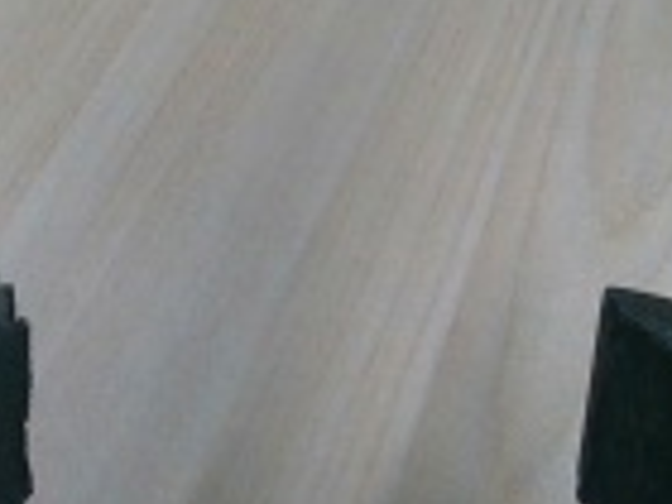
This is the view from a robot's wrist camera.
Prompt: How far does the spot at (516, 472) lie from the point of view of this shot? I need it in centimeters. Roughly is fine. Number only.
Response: 14

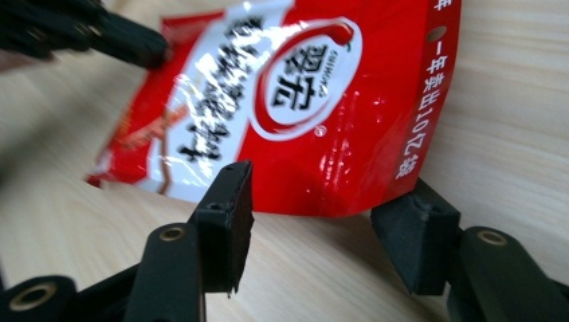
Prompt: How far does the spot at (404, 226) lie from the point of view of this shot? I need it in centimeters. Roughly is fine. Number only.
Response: 8

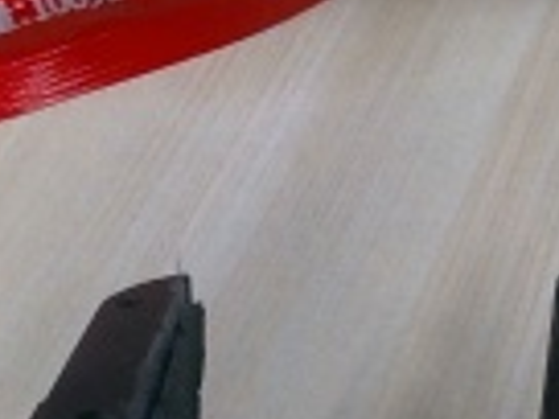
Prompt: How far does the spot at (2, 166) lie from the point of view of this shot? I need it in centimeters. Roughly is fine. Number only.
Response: 16

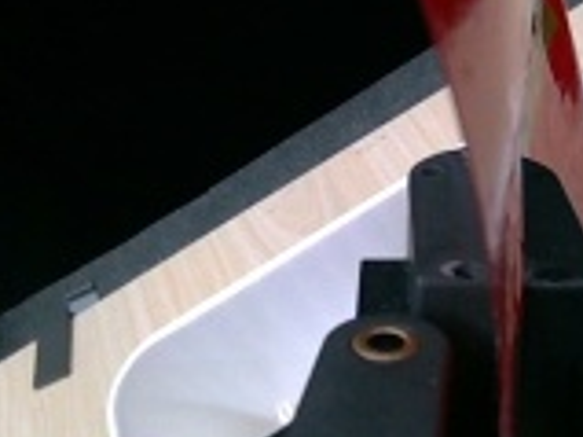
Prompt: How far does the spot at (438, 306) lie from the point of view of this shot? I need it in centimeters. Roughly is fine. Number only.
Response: 8

